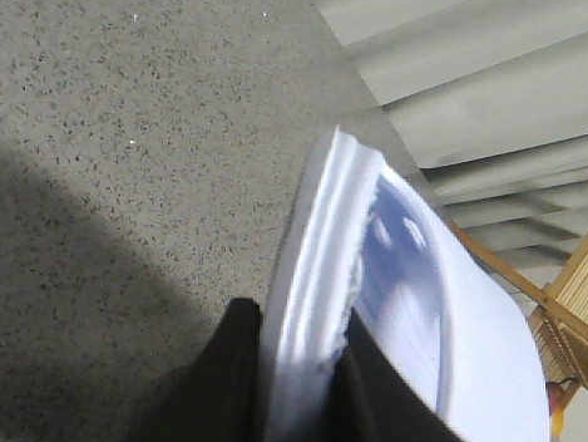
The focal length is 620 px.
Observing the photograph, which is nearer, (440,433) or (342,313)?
(440,433)

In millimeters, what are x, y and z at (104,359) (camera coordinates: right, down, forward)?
(-87, 64, 293)

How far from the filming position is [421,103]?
2.738 ft

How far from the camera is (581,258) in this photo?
901mm

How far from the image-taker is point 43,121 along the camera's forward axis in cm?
28.3

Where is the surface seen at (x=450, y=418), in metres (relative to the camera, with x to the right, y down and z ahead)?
(0.034, 0.042, 0.139)

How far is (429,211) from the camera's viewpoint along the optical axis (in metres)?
0.16

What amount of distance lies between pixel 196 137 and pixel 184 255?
0.266ft

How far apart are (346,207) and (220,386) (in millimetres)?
46

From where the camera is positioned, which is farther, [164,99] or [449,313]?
[164,99]

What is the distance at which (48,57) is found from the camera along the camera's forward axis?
0.959ft

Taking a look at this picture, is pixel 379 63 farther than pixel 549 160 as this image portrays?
No

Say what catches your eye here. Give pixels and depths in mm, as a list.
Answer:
- strap (479, 371): 151 mm

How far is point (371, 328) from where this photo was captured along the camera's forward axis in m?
0.16

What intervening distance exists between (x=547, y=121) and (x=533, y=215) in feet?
0.98

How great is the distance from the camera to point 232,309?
10.8 cm

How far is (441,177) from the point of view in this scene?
1.02 metres

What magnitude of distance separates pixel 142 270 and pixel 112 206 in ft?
0.12
